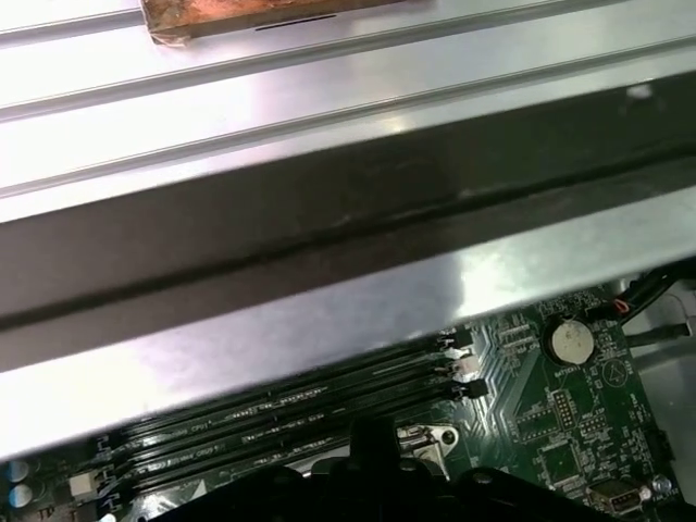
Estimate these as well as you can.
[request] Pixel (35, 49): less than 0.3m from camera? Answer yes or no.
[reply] yes
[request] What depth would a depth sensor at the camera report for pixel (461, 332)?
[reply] about 0.176m
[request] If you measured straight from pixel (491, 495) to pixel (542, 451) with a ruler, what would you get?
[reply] about 0.112m
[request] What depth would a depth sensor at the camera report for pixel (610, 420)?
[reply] about 0.194m
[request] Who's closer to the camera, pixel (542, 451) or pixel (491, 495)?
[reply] pixel (491, 495)
